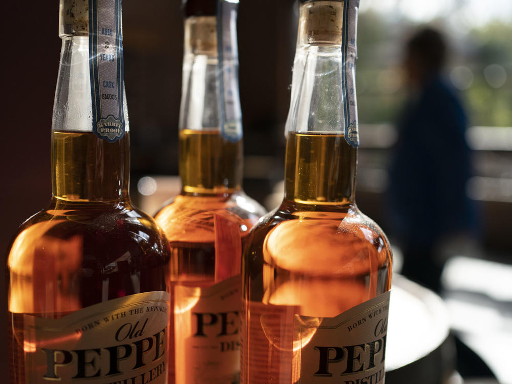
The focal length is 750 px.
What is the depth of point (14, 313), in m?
0.374
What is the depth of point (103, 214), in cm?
38.6
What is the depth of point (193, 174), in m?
0.471
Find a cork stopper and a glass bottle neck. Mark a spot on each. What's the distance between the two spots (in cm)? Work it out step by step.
Cork stopper: at (201, 35), depth: about 45.3 cm
Glass bottle neck: at (204, 115), depth: about 47.1 cm
Difference across the image: about 4.7 cm
Depth difference = 47.1 - 45.3 = 1.8 cm
Straight-line distance = sqrt(difference across the image^2 + depth difference^2) = sqrt(4.7^2 + 1.8^2) = 5.0 cm
